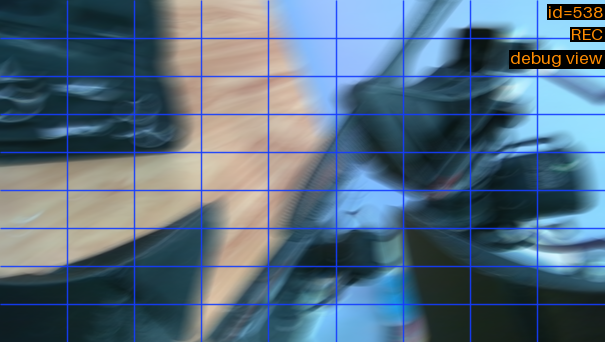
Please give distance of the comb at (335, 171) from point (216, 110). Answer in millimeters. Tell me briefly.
About 333 millimetres apart.
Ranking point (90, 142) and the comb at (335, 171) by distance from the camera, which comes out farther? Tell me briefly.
It's point (90, 142).
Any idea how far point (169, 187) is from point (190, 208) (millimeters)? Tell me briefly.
I get 39 millimetres.
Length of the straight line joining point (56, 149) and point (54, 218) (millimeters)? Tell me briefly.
The distance is about 62 millimetres.
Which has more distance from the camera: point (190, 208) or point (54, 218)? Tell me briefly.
Probably point (190, 208).
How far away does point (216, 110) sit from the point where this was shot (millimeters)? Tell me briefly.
467 millimetres.
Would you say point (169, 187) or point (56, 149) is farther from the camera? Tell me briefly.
Point (169, 187) sits farther back.
